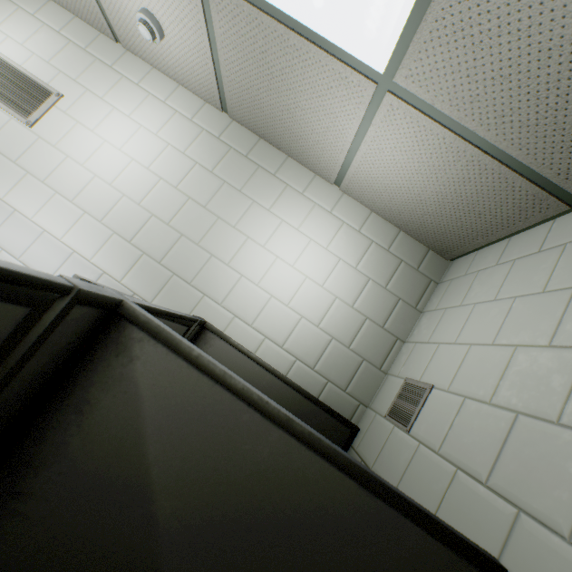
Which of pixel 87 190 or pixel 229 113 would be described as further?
pixel 229 113

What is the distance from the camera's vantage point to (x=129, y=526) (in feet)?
2.17

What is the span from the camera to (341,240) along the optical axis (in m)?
2.08

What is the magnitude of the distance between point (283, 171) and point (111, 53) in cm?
161

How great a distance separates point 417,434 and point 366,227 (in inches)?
53.5

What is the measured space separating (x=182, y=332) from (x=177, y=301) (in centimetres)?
43

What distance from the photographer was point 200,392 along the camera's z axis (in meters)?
0.72

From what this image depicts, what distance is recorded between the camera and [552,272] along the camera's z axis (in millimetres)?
1165

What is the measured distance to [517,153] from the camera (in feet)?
3.91

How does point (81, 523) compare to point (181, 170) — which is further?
point (181, 170)

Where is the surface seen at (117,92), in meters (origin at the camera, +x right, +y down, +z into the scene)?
(-1.26, -1.44, 2.16)

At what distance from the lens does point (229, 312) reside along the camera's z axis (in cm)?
194

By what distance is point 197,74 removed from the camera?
1.98 meters

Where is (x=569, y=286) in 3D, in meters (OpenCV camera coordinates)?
(1.03, 0.00, 1.05)

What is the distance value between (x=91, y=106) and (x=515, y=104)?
8.52 ft

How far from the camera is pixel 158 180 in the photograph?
6.77 ft

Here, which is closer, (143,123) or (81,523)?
(81,523)

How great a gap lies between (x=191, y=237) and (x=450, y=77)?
163cm

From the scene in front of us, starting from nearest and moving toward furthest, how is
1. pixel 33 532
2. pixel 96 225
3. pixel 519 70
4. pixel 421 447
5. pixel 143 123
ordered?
1. pixel 33 532
2. pixel 519 70
3. pixel 421 447
4. pixel 96 225
5. pixel 143 123

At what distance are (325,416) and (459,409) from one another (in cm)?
81

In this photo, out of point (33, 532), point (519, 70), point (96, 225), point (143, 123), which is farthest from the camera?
point (143, 123)

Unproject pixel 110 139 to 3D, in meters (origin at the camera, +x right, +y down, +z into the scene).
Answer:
(-1.27, -1.06, 2.09)

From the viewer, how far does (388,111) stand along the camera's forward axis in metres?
1.37
